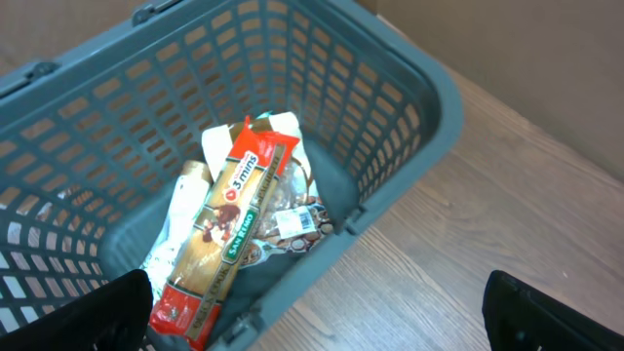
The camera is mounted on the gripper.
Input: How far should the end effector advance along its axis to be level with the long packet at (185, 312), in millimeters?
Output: I'd say 199 millimeters.
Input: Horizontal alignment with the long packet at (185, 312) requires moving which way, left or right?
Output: Left, I think.
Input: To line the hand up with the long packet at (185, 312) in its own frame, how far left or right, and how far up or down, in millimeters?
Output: Move the gripper 155 millimeters left and 245 millimeters down.
